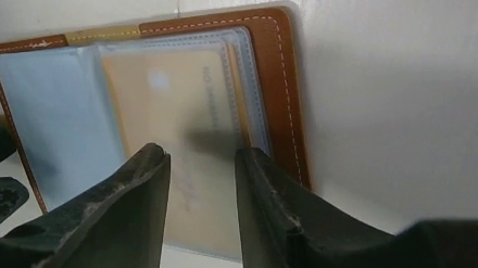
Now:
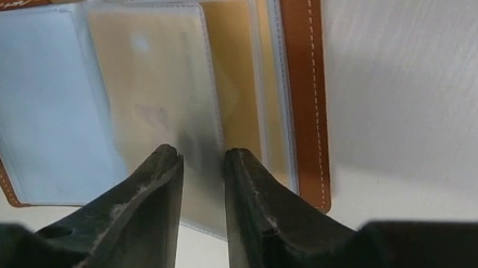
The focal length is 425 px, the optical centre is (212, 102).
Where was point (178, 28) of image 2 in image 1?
[161, 74]
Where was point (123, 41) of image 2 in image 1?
[119, 82]
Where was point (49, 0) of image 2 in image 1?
[66, 42]
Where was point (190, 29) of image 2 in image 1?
[170, 75]
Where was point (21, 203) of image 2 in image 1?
hidden
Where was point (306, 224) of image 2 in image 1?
on the gripper
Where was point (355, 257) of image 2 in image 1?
on the gripper
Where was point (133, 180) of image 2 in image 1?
on the gripper
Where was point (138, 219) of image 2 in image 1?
on the gripper
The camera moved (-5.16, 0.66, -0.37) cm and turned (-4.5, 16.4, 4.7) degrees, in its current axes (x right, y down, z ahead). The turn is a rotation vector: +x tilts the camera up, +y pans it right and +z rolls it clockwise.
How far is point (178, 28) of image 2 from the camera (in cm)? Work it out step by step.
Match in image 1: (161, 74)
Lens distortion: small
Corrected for the turn = (161, 74) rotated by (4.5, -16.4, -4.7) degrees = (25, 46)
Disparity in x = 25 - 178 = -153 px
Pixels from centre = 25 - 212 = -187 px
Depth = (focal length * move right - pixels from centre * move ahead) / disparity = (425 * (-5.16) - (-187) * (-0.37)) / (-153) = (-2193 - 69.19) / (-153) = -2262.19 / (-153) = 14.8 cm
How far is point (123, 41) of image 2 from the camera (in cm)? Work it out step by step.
Match in image 1: (119, 82)
Lens distortion: small
Corrected for the turn = (119, 82) rotated by (4.5, -16.4, -4.7) degrees = (-25, 58)
Disparity in x = -25 - 123 = -148 px
Pixels from centre = -25 - 212 = -237 px
Depth = (focal length * move right - pixels from centre * move ahead) / disparity = (425 * (-5.16) - (-237) * (-0.37)) / (-148) = (-2193 - 87.69) / (-148) = -2280.69 / (-148) = 15.4 cm
